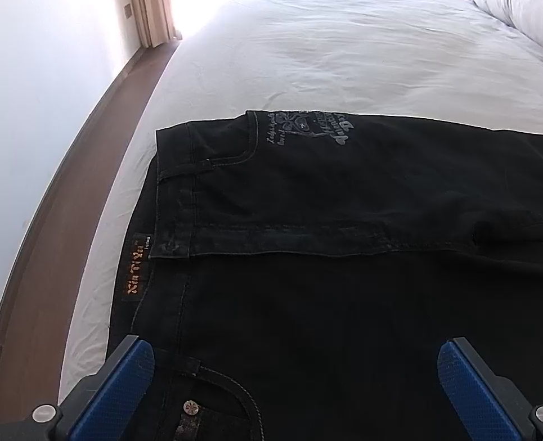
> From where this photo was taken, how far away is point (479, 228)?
28.5 centimeters.
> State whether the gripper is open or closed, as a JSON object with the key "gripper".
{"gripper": "open"}
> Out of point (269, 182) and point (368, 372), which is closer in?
Point (368, 372).
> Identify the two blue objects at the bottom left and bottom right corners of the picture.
They are the fingers of the gripper.
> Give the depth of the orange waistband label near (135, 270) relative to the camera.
26.6 centimeters.
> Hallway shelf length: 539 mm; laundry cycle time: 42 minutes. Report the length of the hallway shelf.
The hallway shelf is 539 mm long.
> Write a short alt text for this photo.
Black pants on a white bed
